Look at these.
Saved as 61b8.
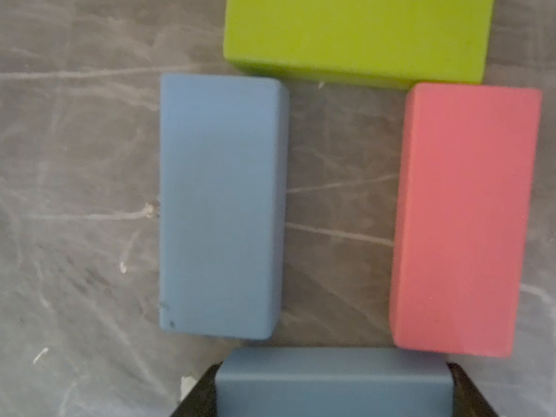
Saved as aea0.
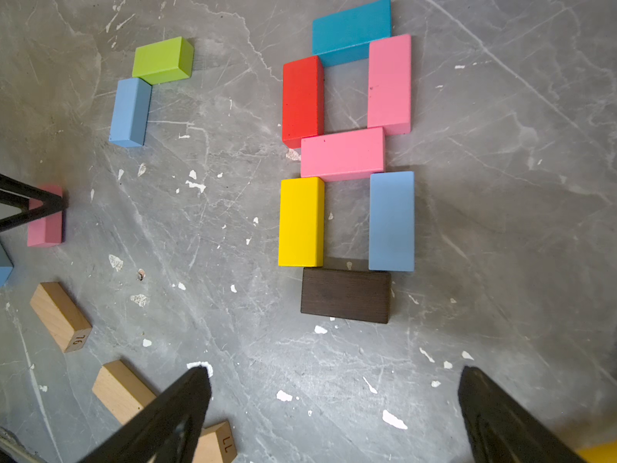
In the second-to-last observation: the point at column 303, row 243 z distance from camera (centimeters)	9.0
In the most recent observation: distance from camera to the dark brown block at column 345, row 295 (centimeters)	17.0
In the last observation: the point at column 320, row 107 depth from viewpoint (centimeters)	19.7
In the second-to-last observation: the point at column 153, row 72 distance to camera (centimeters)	9.2
